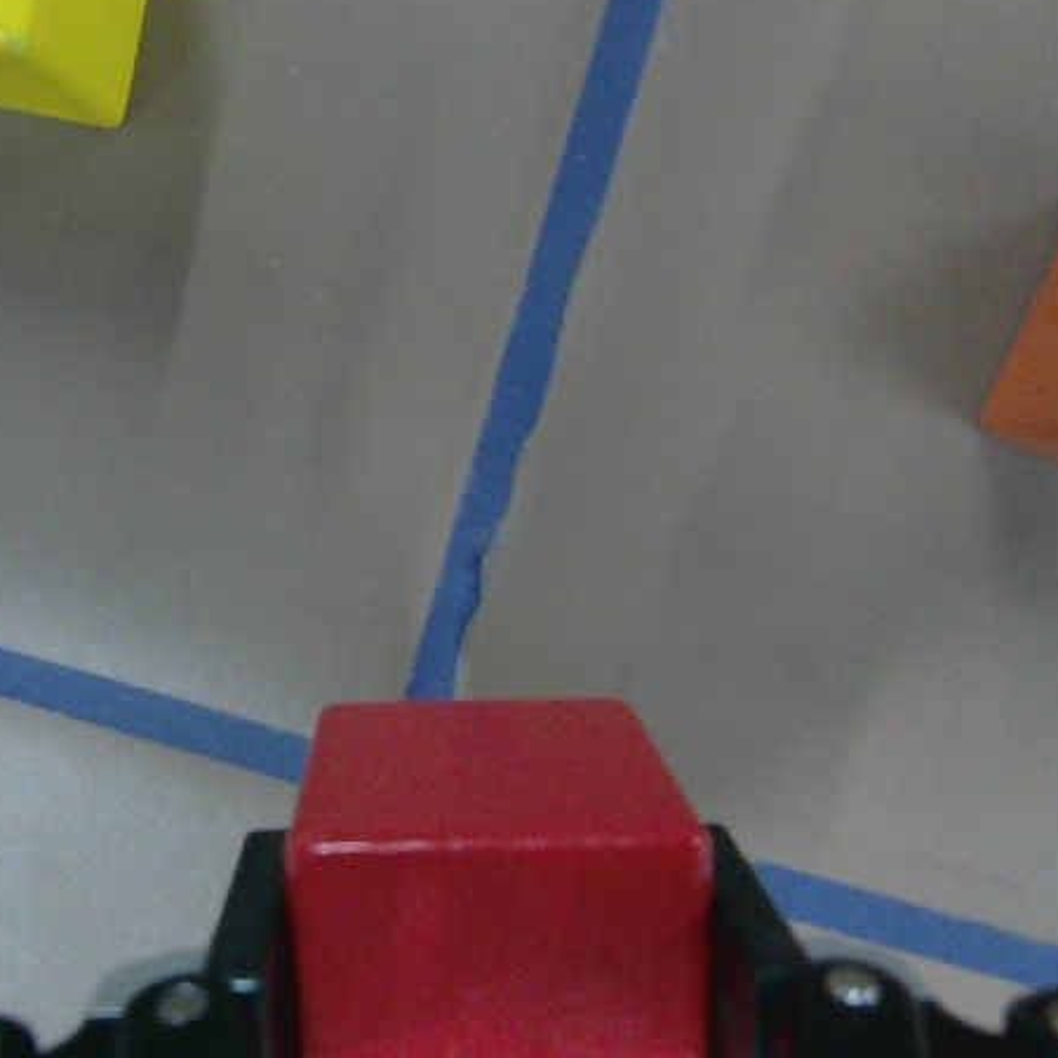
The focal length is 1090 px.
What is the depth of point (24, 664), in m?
0.220
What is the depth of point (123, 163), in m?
0.208
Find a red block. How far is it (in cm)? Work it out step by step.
Location: (497, 847)
Edges: (290, 879), (711, 879)
Size in the image = 711 - 290 = 421 px
Real size ≈ 4.9 cm
Distance = focal length * real size / size in the image = 1090 * 4.9 / 421 = 12.7 cm
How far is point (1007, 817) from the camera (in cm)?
20.9
